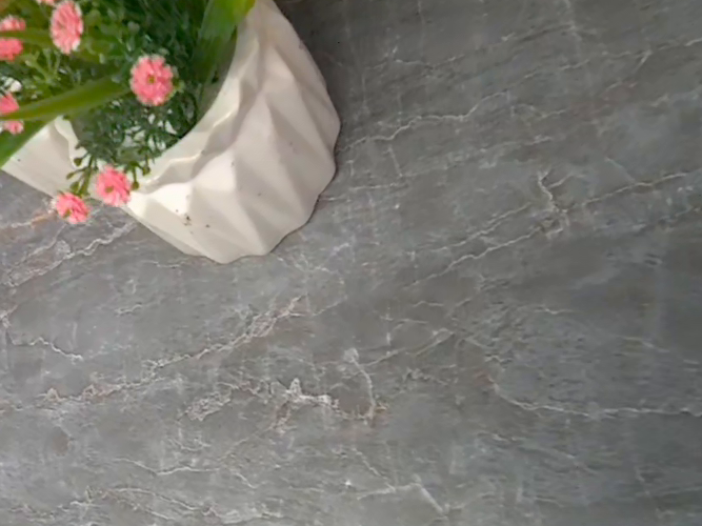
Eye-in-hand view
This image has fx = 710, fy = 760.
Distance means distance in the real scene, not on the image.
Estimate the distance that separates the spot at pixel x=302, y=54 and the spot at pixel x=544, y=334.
Around 12.4 cm
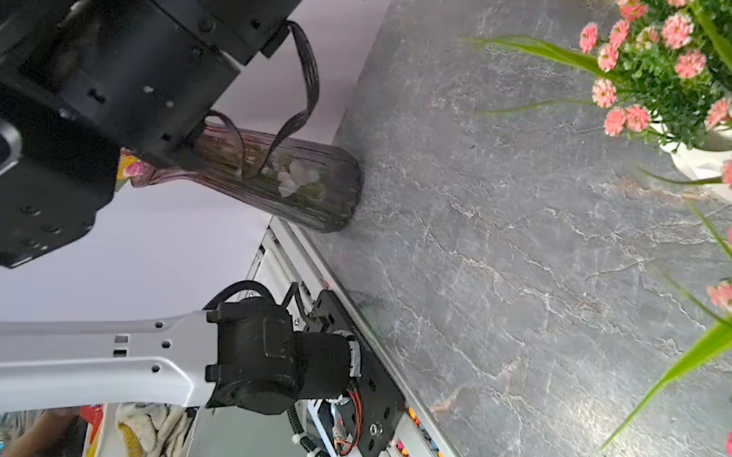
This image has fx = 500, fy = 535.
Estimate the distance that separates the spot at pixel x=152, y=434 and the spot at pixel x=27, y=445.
Around 52.4 cm
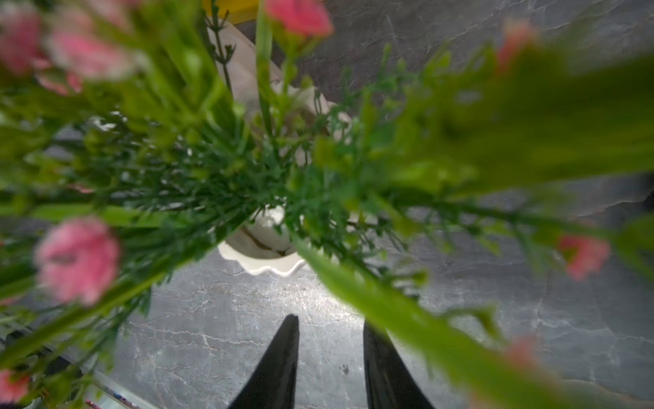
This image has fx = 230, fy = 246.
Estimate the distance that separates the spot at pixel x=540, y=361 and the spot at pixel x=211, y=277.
Around 25.0 cm
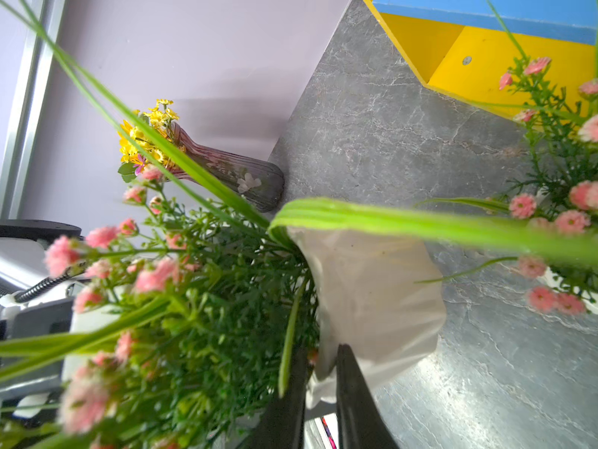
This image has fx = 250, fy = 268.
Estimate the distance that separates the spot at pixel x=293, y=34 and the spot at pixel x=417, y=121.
Around 33.6 cm
